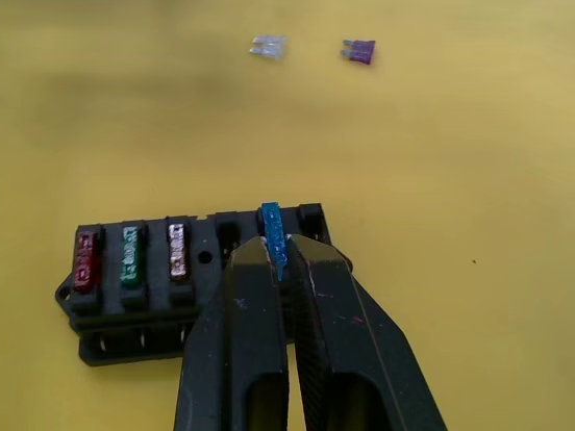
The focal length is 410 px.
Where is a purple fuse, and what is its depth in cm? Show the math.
Location: (359, 50)
Endpoints: (341, 50), (374, 53)
Span in pixels = √((374 - 341)² + (53 - 50)²) = 33 px
Physical span ≈ 1.9 cm
Distance from the camera = focal length · physical span / span in pixels = 410 · 1.9 / 33 = 23.6 cm
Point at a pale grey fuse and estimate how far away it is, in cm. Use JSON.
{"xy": [267, 46], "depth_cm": 23.6}
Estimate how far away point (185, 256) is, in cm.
13.8
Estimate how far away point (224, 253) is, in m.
0.146
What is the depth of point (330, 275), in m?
0.075
